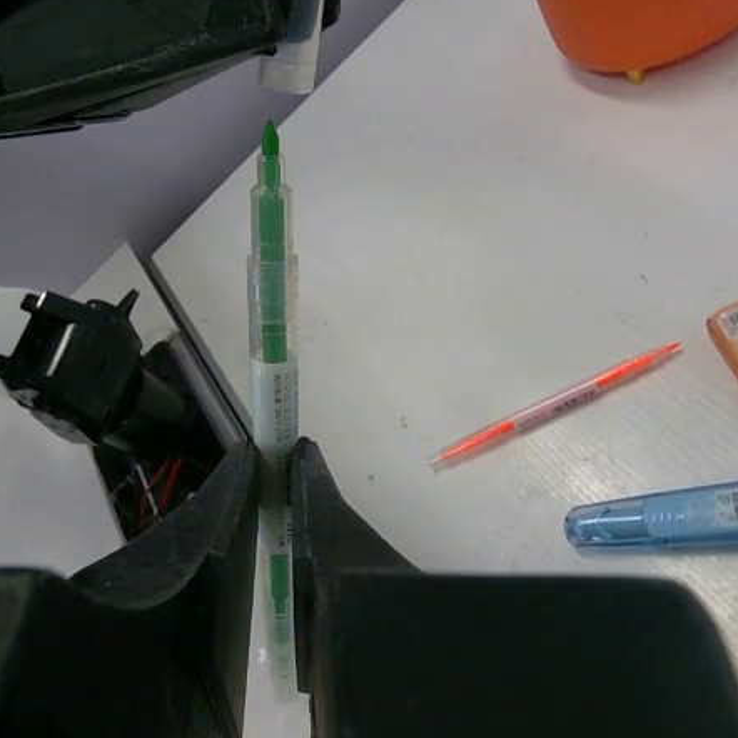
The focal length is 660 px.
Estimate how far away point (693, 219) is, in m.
0.37
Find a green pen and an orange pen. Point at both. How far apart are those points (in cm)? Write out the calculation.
Green pen: at (271, 262), depth ~ 12.4 cm
Orange pen: at (566, 399), depth ~ 35.4 cm
Difference in the image plane ~ 15.3 cm
Depth difference = 35.4 - 12.4 = 23.0 cm
Straight-line distance = sqrt(difference in the image plane**2 + depth difference**2) = sqrt(15.3**2 + 23.0**2) = 27.6 cm
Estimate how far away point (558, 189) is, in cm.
43.1
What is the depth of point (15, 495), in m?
0.62
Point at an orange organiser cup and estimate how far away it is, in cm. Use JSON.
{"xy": [626, 27], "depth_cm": 39.8}
